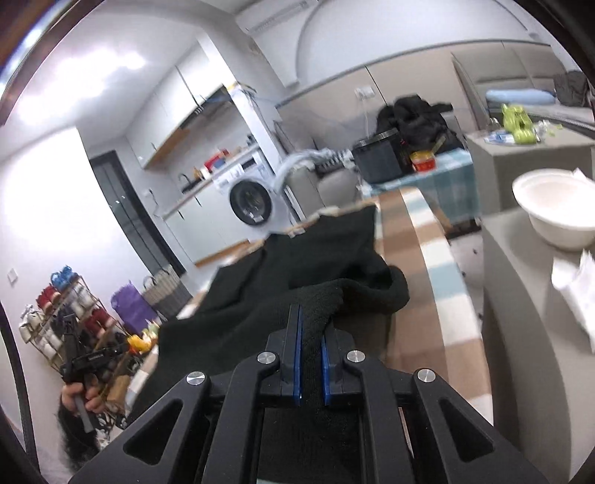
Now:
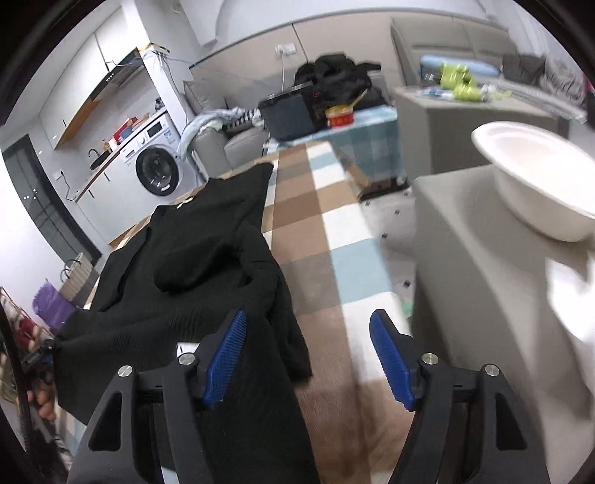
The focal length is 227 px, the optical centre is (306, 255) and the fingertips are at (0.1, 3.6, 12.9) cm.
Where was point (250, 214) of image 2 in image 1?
[367, 243]
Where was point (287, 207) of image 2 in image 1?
[393, 240]
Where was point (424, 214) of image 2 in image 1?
[488, 244]
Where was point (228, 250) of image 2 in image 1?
[356, 267]
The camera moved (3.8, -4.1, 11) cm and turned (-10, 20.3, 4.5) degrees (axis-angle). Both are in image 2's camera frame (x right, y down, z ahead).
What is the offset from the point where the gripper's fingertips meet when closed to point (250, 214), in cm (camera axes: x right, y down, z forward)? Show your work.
Same point in image 1: (367, 243)
Lens distortion: too large to triangulate
Depth ~ 33.5 cm
Right of the camera ~ -8.5 cm
Down from the camera ~ -6.3 cm
Offset = (right, down, depth) - fingertips = (-8.5, -6.3, 33.5) - (0.1, 3.6, 12.9) = (-8.6, -9.9, 20.6) cm
Between the fingers? no
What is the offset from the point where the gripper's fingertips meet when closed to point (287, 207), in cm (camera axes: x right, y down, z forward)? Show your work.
Same point in image 1: (393, 240)
Lens distortion: too large to triangulate
Depth ~ 33.2 cm
Right of the camera ~ -2.9 cm
Down from the camera ~ -7.2 cm
Offset = (right, down, depth) - fingertips = (-2.9, -7.2, 33.2) - (0.1, 3.6, 12.9) = (-3.0, -10.8, 20.3) cm
Between the fingers? no
